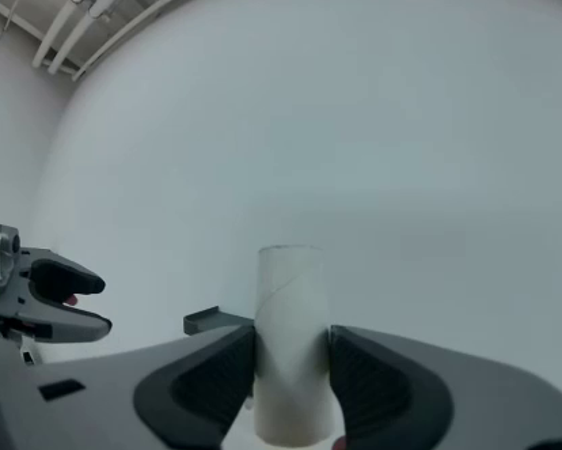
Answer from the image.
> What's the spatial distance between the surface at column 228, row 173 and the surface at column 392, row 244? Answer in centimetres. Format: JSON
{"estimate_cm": 31.2}
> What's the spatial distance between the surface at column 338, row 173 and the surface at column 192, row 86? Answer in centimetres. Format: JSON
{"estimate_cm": 48.2}
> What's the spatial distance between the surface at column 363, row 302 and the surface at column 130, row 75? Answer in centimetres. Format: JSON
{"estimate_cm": 116.7}
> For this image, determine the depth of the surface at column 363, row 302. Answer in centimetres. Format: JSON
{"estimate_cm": 27.3}
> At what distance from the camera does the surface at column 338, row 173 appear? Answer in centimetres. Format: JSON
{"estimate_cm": 31.4}
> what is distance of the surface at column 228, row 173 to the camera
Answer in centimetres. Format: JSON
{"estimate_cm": 38.2}
